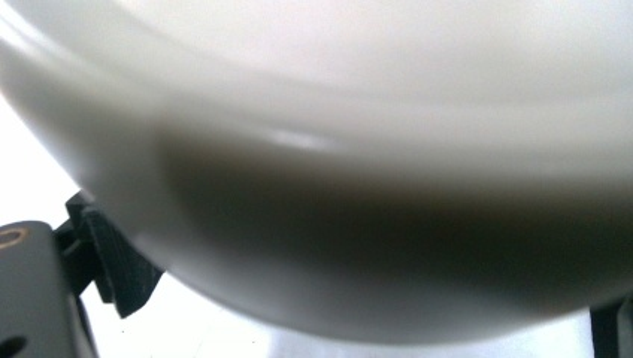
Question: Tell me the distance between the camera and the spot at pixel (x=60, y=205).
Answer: 21.9 centimeters

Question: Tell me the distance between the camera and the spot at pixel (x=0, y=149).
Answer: 24.2 centimeters

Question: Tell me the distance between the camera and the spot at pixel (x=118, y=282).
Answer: 7.7 centimeters

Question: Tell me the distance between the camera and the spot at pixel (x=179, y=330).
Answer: 17.8 centimeters

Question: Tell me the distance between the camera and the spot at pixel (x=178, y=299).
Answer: 18.7 centimeters

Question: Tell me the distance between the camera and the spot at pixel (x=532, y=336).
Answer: 18.1 centimeters

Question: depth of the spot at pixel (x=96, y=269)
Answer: 7.7 centimeters

